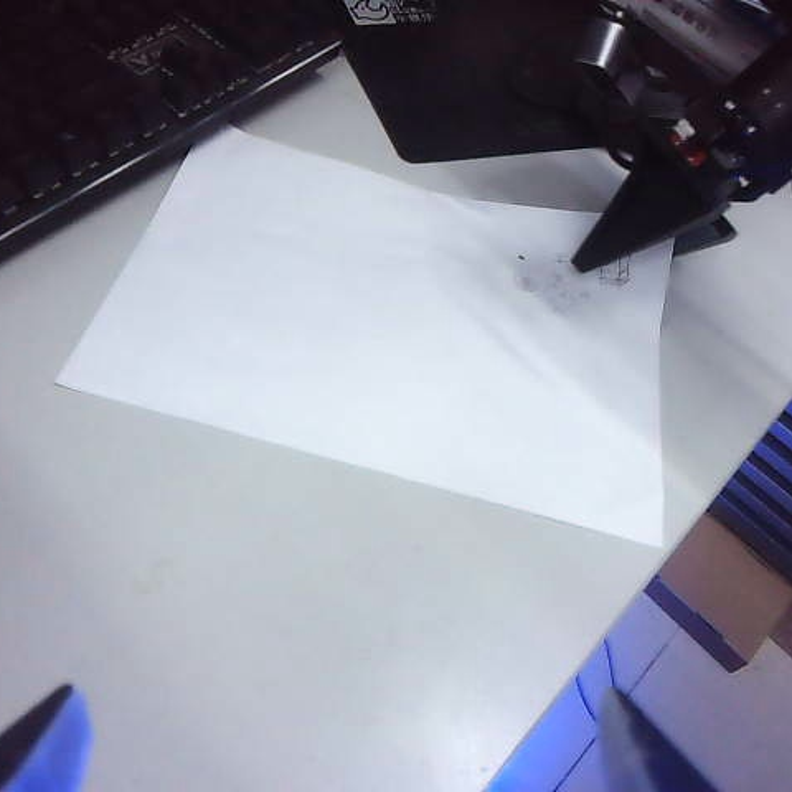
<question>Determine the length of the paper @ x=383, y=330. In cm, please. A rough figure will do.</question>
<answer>29</answer>
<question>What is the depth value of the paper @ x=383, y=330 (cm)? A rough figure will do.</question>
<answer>40</answer>
